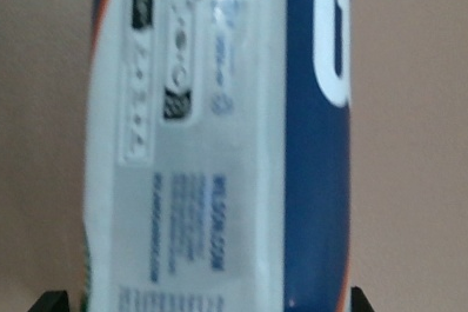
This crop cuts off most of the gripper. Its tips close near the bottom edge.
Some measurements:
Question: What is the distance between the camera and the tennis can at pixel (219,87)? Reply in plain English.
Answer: 9.5 cm, roughly.

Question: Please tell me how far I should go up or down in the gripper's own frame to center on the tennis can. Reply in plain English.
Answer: Jog 7.7 cm up.

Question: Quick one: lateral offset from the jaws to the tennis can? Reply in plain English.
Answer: Looks like 0.7 cm to the right.

